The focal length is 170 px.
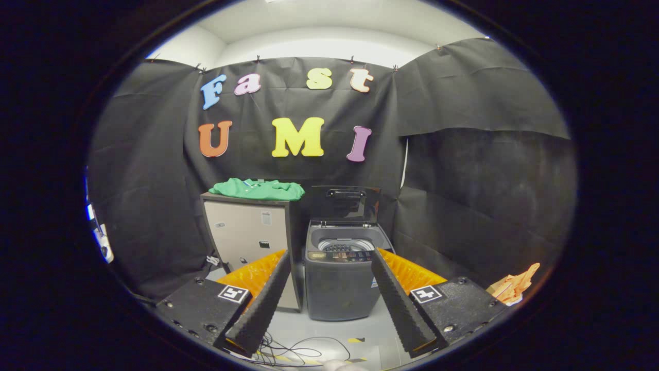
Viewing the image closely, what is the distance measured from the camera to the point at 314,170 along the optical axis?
3.803 feet

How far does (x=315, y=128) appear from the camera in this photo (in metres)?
1.046

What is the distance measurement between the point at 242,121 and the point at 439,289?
130.4 cm

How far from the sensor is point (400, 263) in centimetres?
11.6

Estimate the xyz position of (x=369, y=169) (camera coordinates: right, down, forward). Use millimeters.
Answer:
(267, -160, 1240)

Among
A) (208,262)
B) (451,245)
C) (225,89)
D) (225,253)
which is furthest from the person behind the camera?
(208,262)

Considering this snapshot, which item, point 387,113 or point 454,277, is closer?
point 454,277

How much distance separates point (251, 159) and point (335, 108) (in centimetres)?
71.8

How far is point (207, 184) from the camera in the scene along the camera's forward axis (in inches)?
40.78

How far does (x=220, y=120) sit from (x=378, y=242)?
139.4 cm

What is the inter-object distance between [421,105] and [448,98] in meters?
0.228

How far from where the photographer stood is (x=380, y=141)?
1166 mm

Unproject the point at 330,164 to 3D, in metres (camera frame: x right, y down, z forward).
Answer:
(-0.025, -0.191, 1.167)

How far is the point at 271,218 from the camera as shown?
0.557 m

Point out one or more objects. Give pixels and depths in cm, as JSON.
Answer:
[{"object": "beige cabinet", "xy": [247, 237], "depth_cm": 56.2}, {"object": "green garment", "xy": [258, 188], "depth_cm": 58.4}, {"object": "small grey top-loading washing machine", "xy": [340, 278], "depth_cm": 59.3}]

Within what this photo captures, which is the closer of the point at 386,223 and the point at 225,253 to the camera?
the point at 225,253

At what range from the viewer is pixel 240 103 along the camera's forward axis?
36.10 inches

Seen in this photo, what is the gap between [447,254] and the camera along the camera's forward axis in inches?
27.65
